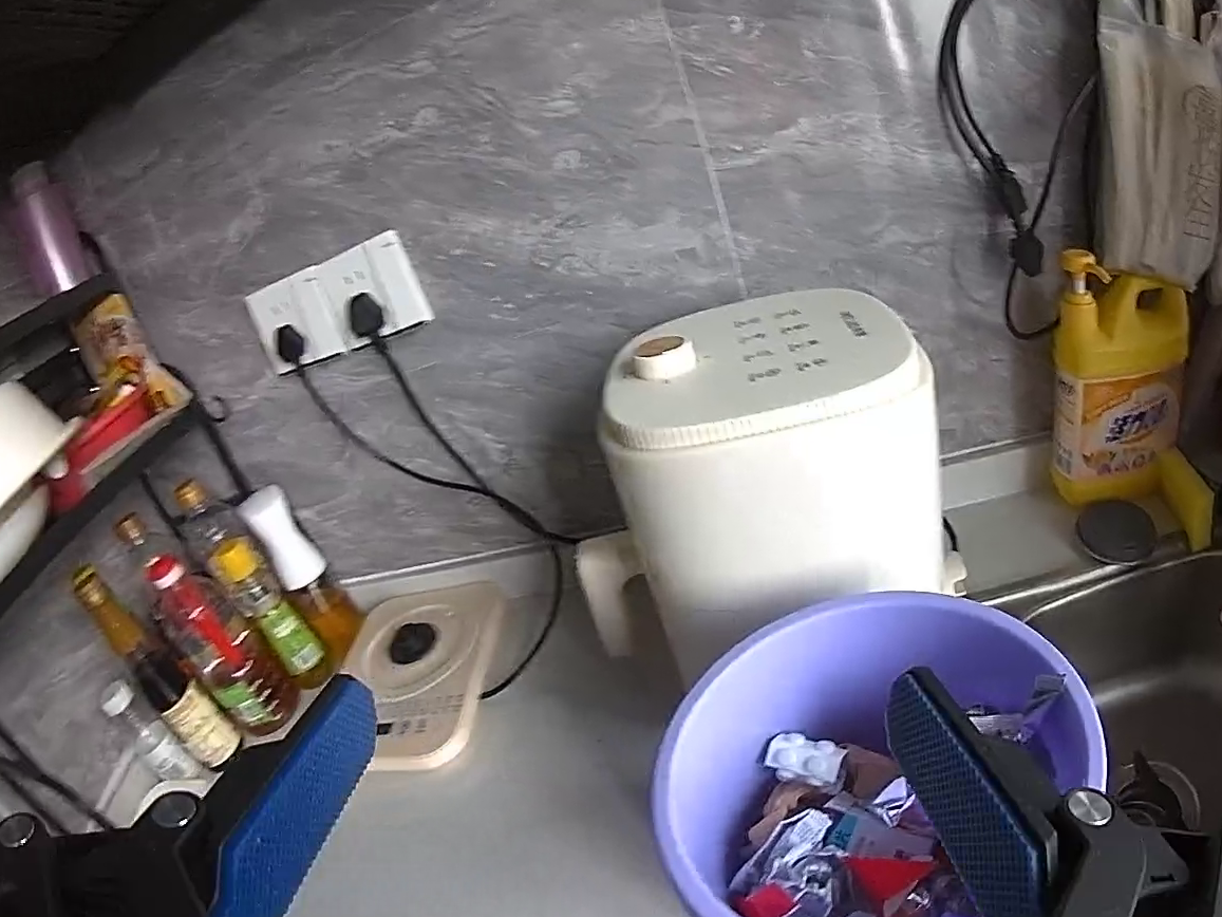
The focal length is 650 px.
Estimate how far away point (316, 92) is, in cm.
42.0
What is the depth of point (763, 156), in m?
0.44
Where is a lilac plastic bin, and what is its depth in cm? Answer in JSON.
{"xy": [819, 672], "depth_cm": 31.9}
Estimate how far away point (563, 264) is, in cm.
50.1
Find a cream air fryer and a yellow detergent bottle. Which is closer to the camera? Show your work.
Cream air fryer: pixel (766, 434), depth ≈ 31.5 cm
Yellow detergent bottle: pixel (1117, 348), depth ≈ 41.3 cm
Compare the depths: 31.5 < 41.3
Closer: cream air fryer
